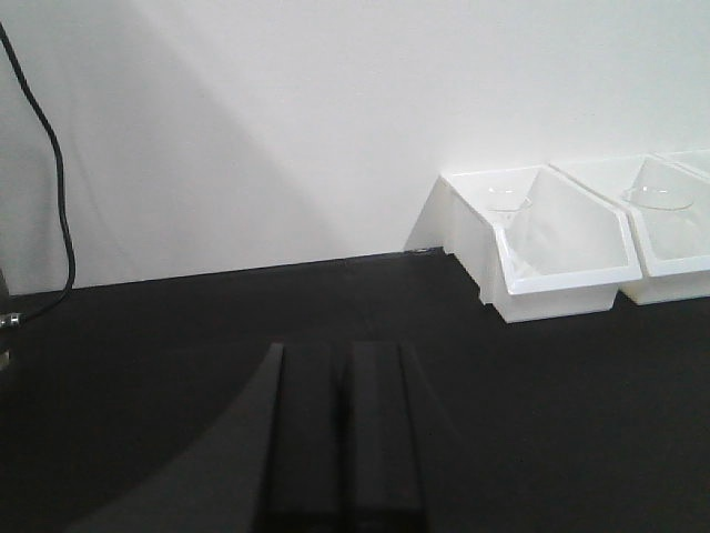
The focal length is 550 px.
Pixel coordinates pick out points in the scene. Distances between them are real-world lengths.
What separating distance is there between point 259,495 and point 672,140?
89.7 centimetres

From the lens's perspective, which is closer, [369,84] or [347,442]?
[347,442]

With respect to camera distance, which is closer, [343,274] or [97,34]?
[97,34]

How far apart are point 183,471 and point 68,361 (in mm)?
601

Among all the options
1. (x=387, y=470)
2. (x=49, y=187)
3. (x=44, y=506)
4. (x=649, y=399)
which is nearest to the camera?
(x=387, y=470)

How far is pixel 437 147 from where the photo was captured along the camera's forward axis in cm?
74.3

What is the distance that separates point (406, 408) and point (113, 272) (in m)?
0.725

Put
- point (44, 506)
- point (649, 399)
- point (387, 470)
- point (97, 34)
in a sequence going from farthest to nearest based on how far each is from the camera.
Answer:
point (97, 34) → point (649, 399) → point (44, 506) → point (387, 470)

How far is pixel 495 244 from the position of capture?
0.600 metres

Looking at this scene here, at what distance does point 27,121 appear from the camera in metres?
0.646

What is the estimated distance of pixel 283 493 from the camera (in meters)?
0.074

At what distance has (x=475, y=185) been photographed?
75.8cm

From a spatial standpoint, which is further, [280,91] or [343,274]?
[343,274]

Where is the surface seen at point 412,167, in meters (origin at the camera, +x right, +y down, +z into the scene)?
(0.095, -0.099, 0.749)

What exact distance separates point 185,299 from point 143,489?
26.07 inches

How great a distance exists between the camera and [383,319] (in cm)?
64.1

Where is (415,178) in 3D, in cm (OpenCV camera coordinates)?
(10.0, -8.5, 75.6)

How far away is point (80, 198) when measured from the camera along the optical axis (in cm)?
69.3

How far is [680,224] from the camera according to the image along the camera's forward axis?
28.34 inches

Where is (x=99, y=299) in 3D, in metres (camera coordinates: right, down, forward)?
(-0.316, 0.077, 0.714)

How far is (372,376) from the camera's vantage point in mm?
96

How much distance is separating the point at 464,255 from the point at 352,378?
0.646 metres

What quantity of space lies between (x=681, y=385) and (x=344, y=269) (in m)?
0.408
